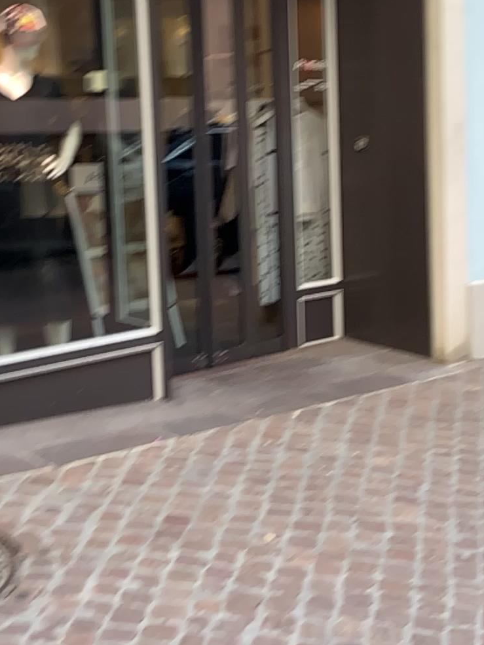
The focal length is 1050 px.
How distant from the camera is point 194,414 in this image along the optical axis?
4.48 metres

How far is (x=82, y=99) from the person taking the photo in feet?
16.0

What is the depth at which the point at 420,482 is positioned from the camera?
12.4 ft

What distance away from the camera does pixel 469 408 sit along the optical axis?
4.62m

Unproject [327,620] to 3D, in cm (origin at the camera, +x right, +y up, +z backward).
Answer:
(23, -77, -281)

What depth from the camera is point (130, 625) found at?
9.09ft

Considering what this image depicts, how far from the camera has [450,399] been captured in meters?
4.77

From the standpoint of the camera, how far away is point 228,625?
278 centimetres

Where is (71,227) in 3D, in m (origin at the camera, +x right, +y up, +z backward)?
(-0.77, 0.43, -4.80)

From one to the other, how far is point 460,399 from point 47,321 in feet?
6.19

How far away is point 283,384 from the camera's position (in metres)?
5.02

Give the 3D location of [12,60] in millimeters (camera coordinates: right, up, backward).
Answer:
(-1014, 1158, -4615)

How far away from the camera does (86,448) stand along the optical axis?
13.2ft
